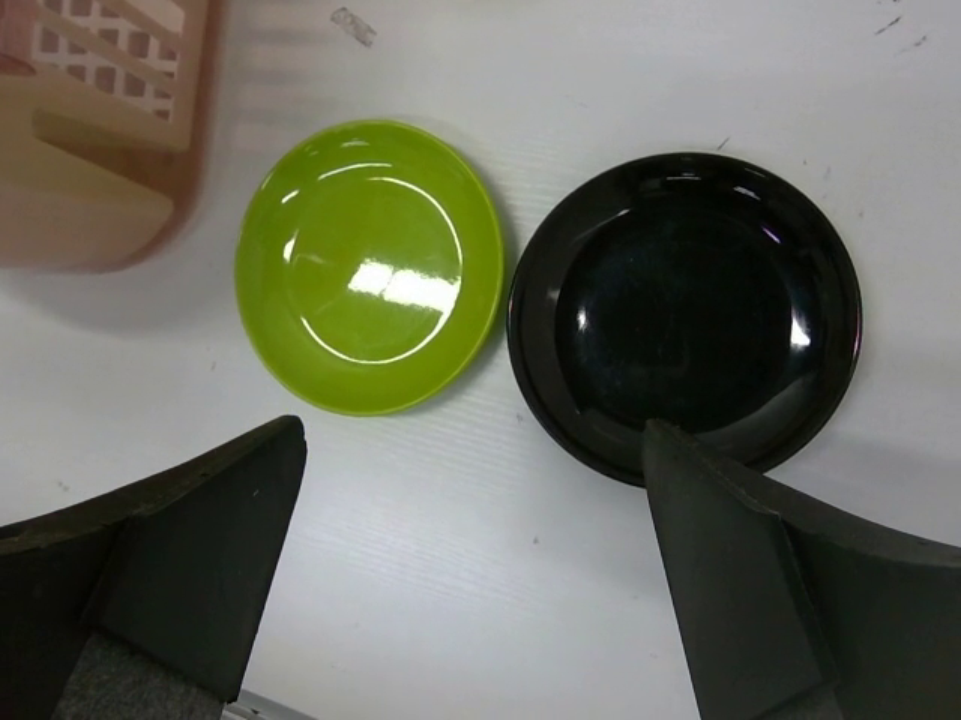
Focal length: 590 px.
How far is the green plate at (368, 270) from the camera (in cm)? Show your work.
Actual size ≈ 14.9 cm
Edges: (369, 122), (369, 414)
Size in the image = 414 - 122 = 292 px
Depth = focal length * actual size / size in the image = 590 * 14.9 / 292 = 30.1 cm
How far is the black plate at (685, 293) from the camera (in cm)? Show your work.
Actual size ≈ 14.8 cm
Edges: (510, 337), (859, 295)
Size in the image = sqrt((859 - 510)^2 + (337 - 295)^2) = 352 px
Depth = focal length * actual size / size in the image = 590 * 14.8 / 352 = 24.8 cm
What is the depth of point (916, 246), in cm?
24.9
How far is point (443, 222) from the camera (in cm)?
29.6
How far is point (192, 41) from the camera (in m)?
0.312
